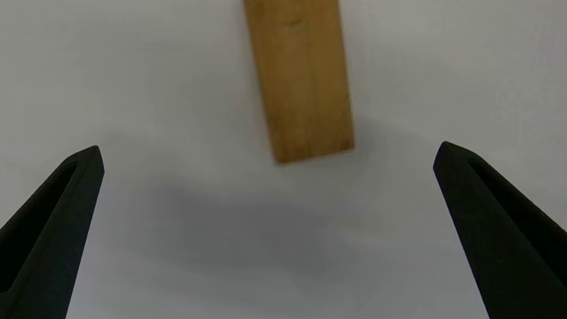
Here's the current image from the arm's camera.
> For the log: distance between the point at (122, 7) and the point at (138, 11) (cm)?
0.6 cm.
> Depth-wise, how much farther is the point at (159, 234) than the point at (34, 212)?
A) 9.9 cm B) 4.5 cm
A
> depth from camera for the point at (189, 29)
A) 32.9 cm B) 16.8 cm
B
> Could you estimate how far the point at (138, 11) is from the camera?
A) 11.4 cm B) 16.3 cm C) 8.0 cm
B
> Less than 8.1 cm between the lens and the point at (395, 59)?
A) Yes B) No
B
> what's the real distance the point at (195, 44) to the point at (395, 59)
A) 3.2 cm B) 5.1 cm C) 8.2 cm
C
> distance the point at (189, 29) and the point at (159, 234)
A) 9.0 cm B) 19.5 cm
A
> The point at (195, 44) — depth?
A) 17.0 cm B) 25.4 cm C) 11.4 cm
A
